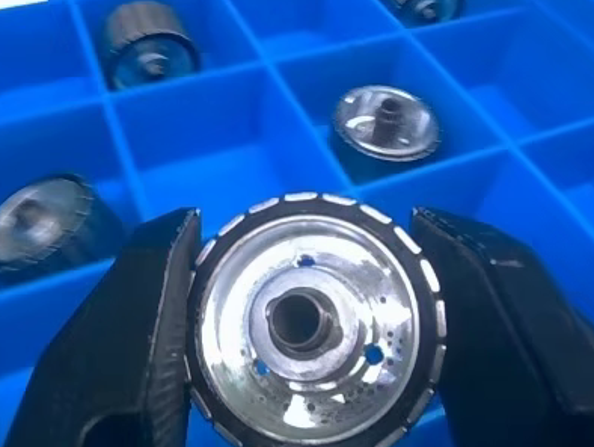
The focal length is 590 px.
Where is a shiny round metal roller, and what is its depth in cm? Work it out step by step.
Pixel: (314, 354)
Edges: (193, 326), (444, 340)
Apparent span = √((444 − 193)² + (340 − 326)²) = 251 px
Actual span ≈ 3.7 cm
Distance = focal length × actual span / apparent span = 590 × 3.7 / 251 = 8.7 cm
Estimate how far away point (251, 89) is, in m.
0.186
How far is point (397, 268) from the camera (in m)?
0.089
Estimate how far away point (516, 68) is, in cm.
21.7
